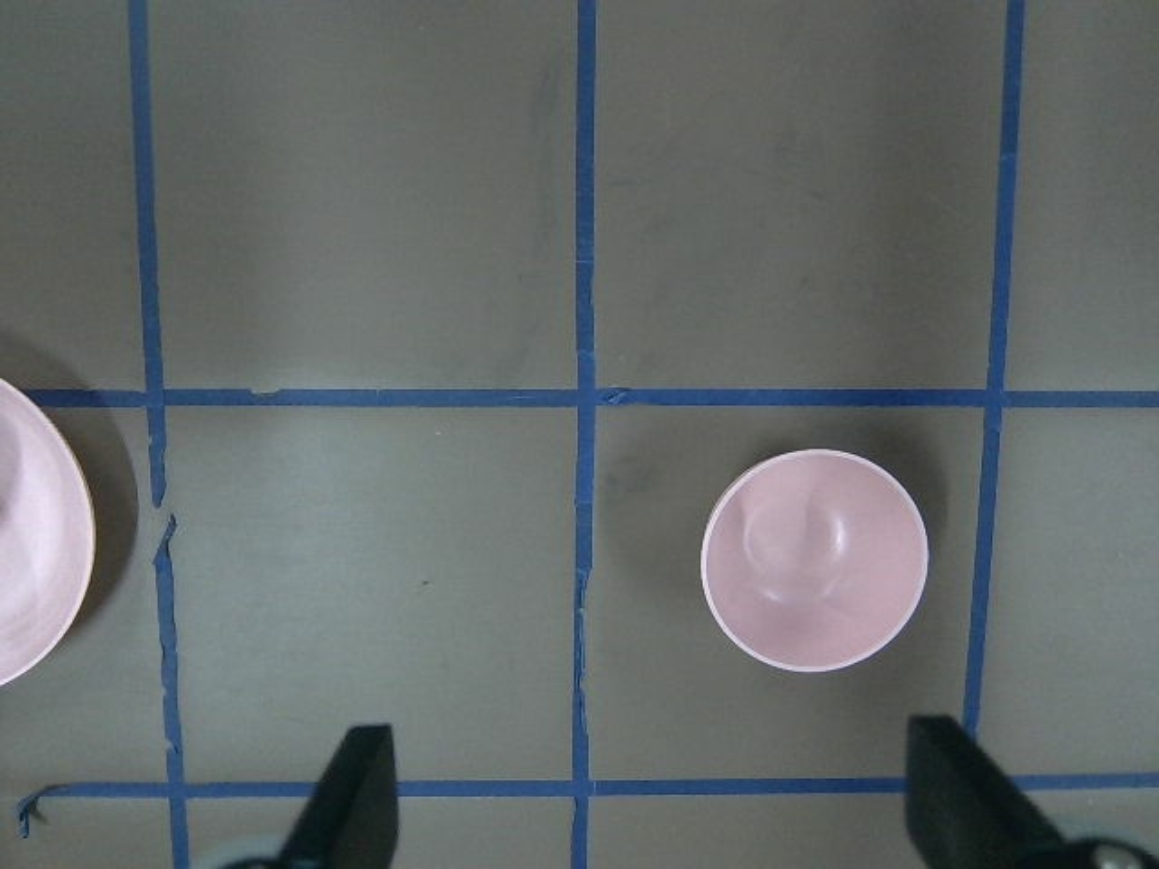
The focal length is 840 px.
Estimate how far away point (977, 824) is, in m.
0.120
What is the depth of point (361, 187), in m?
0.464
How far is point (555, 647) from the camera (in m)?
0.503
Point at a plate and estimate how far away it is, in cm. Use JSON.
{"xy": [46, 506], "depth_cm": 47.9}
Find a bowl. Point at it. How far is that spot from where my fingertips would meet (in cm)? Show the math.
Where the fingertips would meet: at (645, 739), depth ≈ 16.0 cm
Bowl: at (815, 553), depth ≈ 49.4 cm
Forward = object depth − fingertip depth = 49.4 − 16.0 = 33.4 cm
Right of the fingertips ≈ 12.5 cm
Down from the fingertips ≈ 1.0 cm
Straight-line distance = √(forward² + right² + down²) = √(33.4² + 12.5² + 1.0²) = 35.7 cm
